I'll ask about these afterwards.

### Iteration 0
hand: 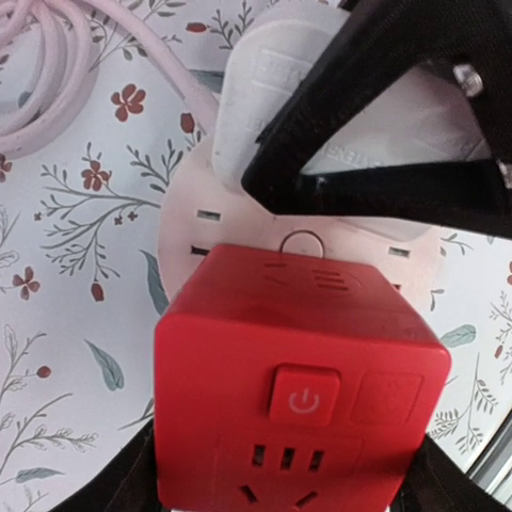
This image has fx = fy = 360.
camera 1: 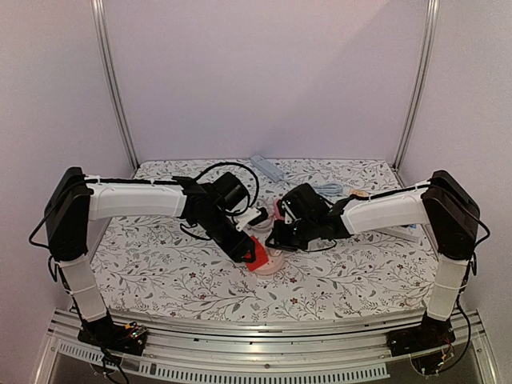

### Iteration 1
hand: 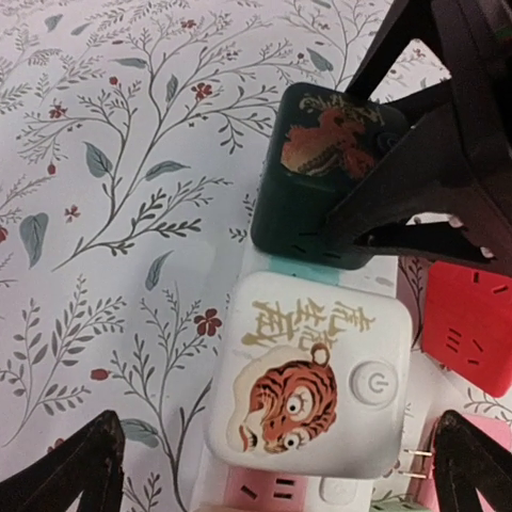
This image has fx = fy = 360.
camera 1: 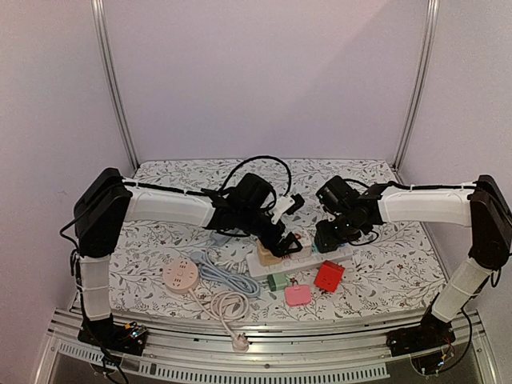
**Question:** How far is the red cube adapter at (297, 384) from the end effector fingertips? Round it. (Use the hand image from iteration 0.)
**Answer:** roughly 4 cm

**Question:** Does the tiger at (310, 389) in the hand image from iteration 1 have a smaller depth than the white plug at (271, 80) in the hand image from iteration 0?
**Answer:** nope

